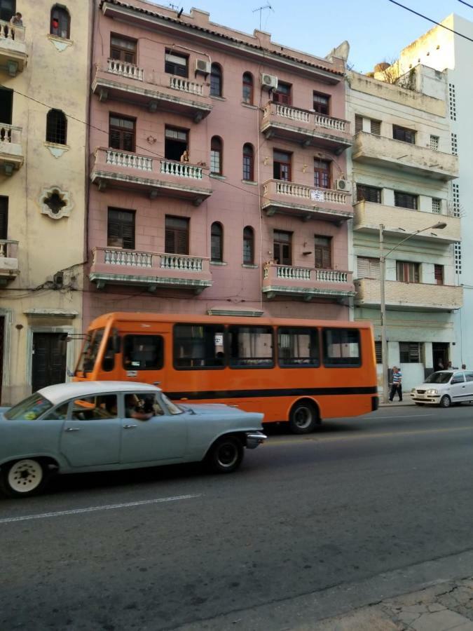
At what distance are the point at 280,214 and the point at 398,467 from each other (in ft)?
58.9

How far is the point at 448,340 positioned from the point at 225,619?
94.7 ft

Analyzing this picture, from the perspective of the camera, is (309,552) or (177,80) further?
(177,80)

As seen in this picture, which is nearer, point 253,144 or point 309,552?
point 309,552

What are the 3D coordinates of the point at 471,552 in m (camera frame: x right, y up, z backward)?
(2.33, -2.35, -5.02)

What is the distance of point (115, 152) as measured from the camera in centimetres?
2017

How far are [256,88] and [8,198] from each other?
1305 centimetres

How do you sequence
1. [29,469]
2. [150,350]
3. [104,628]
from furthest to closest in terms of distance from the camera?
[150,350] > [29,469] > [104,628]

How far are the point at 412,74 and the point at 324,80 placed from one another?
7.97 m

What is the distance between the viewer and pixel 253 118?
81.1 feet

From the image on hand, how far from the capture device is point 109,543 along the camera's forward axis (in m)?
5.09

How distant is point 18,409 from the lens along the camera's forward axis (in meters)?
7.23

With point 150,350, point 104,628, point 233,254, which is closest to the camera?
point 104,628

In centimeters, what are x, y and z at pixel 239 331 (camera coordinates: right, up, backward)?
(7, -41, -1273)

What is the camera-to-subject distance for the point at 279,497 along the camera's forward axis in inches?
268

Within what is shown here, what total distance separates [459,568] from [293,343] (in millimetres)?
8885

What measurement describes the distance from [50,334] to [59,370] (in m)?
1.44

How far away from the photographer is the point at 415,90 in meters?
30.7

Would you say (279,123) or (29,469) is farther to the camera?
(279,123)

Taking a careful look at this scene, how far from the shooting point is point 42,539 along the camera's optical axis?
205 inches

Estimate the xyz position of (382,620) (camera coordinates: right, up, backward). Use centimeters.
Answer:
(107, -223, -370)

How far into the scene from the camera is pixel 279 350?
13164 mm

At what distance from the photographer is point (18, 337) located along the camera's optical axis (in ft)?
61.6
